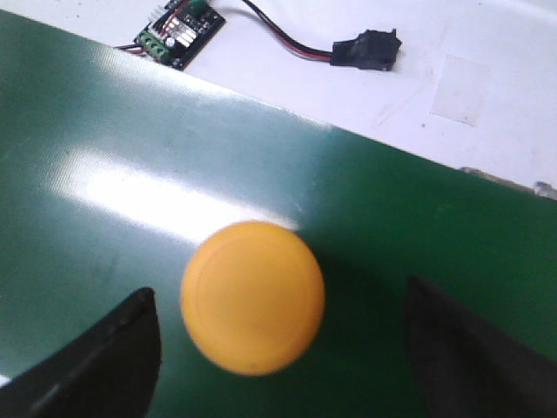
Prompt: what is distance of the surface at (523, 308) to the camera
In centimetres, please.
Response: Looks like 18.3 cm.

Prompt: Give the depth of the surface at (493, 323) relative to the camera. In centimetres, please.
Response: Roughly 18.2 cm from the viewpoint.

Prompt: I need to know which of the surface at (238, 150) and the surface at (446, 84) is farther from the camera.
Response: The surface at (446, 84) is further.

